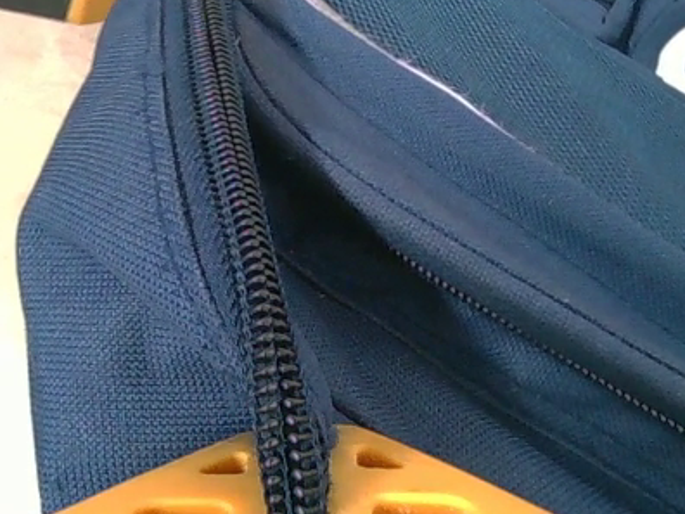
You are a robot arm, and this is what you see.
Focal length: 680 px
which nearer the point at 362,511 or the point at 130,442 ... point at 362,511
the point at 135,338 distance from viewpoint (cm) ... 10.7
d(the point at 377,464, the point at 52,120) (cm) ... 30.5
